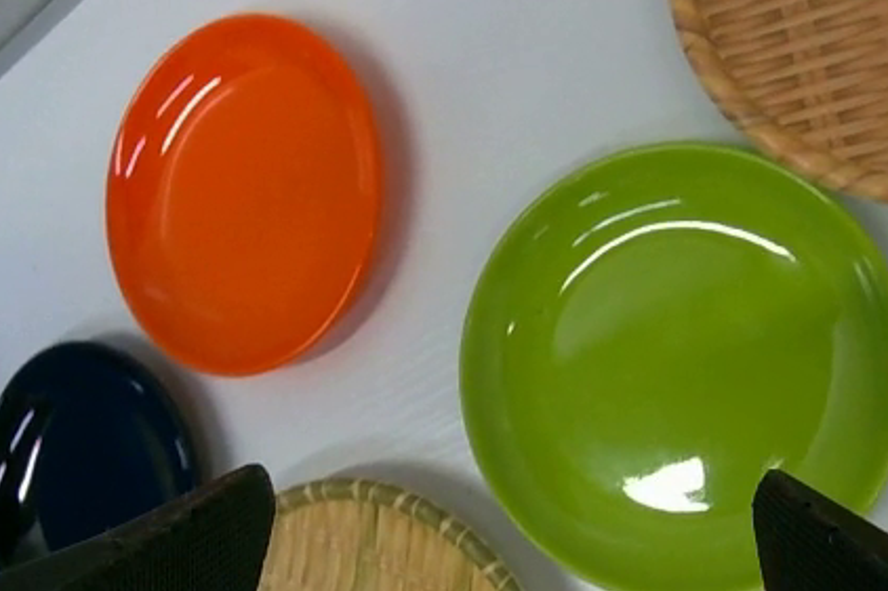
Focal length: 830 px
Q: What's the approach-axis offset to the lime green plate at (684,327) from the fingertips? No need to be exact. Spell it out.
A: Eleven centimetres
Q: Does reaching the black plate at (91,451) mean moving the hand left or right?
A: Left
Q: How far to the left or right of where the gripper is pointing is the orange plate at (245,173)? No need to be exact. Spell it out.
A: Left twelve centimetres
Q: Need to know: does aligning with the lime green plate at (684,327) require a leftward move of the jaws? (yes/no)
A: No
